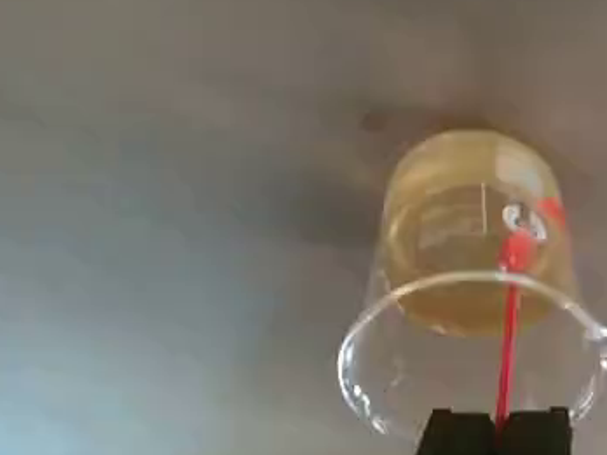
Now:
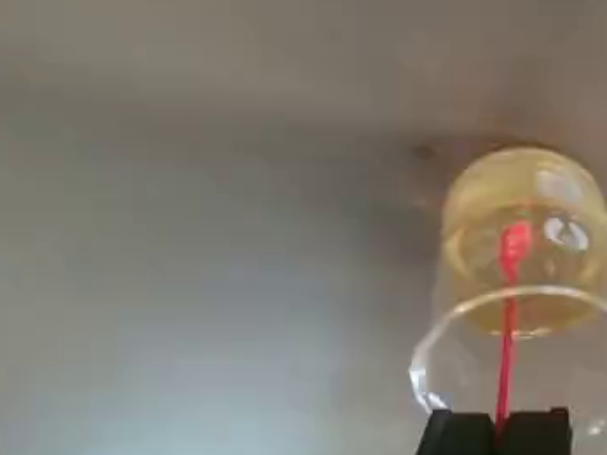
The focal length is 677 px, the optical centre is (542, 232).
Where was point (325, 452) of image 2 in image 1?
[215, 448]
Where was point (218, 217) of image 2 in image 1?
[124, 168]
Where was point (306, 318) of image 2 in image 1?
[212, 295]
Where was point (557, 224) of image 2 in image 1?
[515, 210]
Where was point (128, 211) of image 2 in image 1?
[13, 149]
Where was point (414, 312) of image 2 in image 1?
[336, 300]
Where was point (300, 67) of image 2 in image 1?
[243, 7]
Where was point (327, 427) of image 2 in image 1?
[221, 421]
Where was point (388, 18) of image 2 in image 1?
out of view
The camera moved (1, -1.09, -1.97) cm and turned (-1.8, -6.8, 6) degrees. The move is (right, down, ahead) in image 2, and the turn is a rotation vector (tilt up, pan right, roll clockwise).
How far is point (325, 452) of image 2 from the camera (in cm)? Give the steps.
Match in image 1: (215, 448)
Lens distortion: small
With the camera's turn undone = (215, 448) rotated by (1.8, 6.8, -6) degrees = (333, 443)
Shift in y = 443 - 452 = -9 px, too small to triangulate
Depth ≈ 39.5 cm
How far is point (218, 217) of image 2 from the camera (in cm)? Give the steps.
Match in image 1: (124, 168)
Lens distortion: small
With the camera's turn undone = (124, 168) rotated by (1.8, 6.8, -6) degrees = (222, 189)
Shift in y = 189 - 217 = -28 px
Pixels from centre = 189 - 232 = -43 px
Depth = (focal length * move down - pixels from centre * move ahead) / shift = (677 * (-1.09) - (-43) * (-1.97)) / (-28) = (-737.93 - 84.71) / (-28) = -822.64 / (-28) = 29.4 cm
